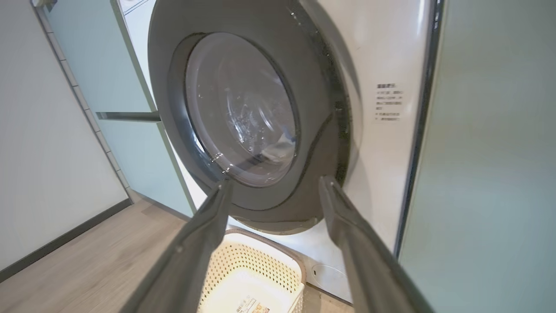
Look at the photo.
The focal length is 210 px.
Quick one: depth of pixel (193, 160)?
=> Pixel (193, 160) sits about 19.8 inches away.
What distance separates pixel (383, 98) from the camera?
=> The depth is 10.2 inches.
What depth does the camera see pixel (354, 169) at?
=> 12.8 inches from the camera.
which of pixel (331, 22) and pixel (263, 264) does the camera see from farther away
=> Probably pixel (263, 264).
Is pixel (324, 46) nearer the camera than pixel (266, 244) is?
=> yes
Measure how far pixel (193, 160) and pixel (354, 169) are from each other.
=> ~14.2 inches
